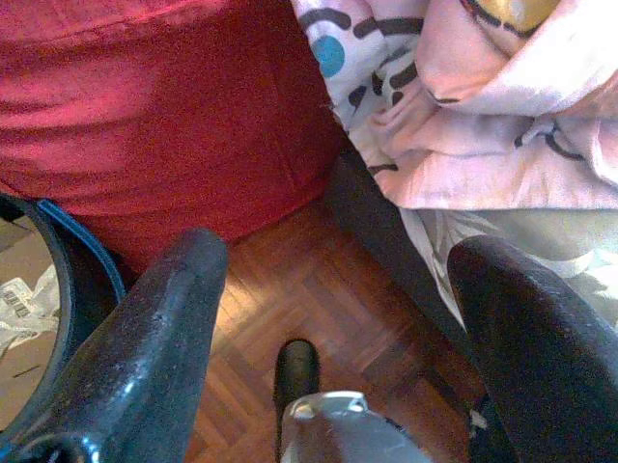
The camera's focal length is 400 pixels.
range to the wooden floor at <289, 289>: 65.0 cm
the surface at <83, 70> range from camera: 26.1 cm
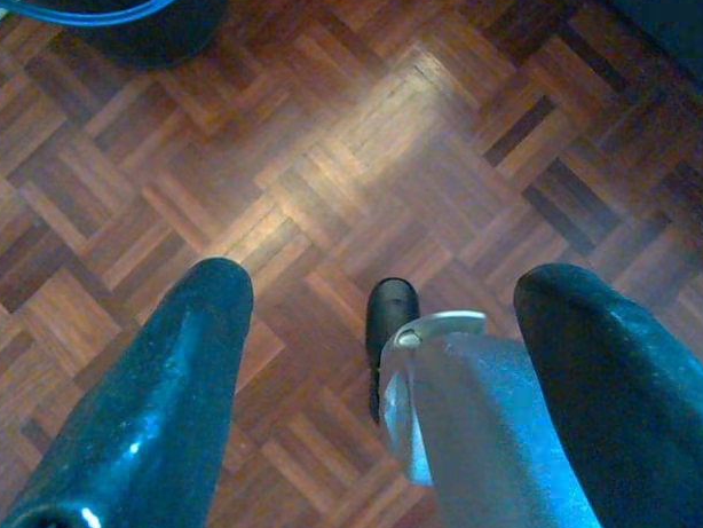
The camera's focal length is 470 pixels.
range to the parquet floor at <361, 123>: 64.0 cm
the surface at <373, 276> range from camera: 63.1 cm
